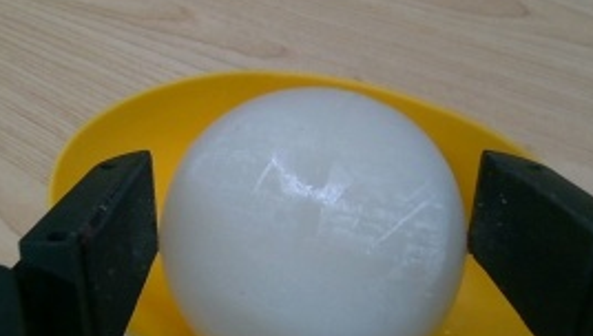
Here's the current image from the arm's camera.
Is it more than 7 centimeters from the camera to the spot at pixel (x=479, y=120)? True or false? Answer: True
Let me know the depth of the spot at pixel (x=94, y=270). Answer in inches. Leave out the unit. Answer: 2.7
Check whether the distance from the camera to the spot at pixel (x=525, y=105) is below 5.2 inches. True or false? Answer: False
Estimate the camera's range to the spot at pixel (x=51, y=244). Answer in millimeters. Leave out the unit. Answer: 64
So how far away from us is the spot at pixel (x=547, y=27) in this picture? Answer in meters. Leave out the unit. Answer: 0.198
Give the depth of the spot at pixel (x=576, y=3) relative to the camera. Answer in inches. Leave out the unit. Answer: 8.0
